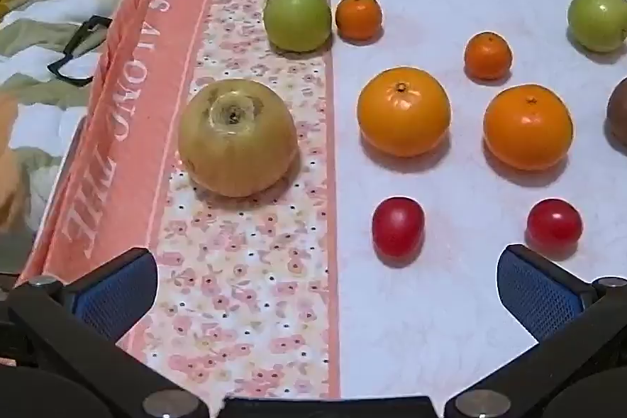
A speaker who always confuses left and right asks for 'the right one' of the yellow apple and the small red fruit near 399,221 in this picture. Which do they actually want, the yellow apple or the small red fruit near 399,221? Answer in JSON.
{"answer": "the yellow apple"}
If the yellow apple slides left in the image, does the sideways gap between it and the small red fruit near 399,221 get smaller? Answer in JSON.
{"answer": "no"}
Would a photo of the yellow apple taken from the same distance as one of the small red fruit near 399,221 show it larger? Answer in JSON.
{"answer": "yes"}
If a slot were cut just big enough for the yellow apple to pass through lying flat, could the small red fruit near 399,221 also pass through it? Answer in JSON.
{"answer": "yes"}
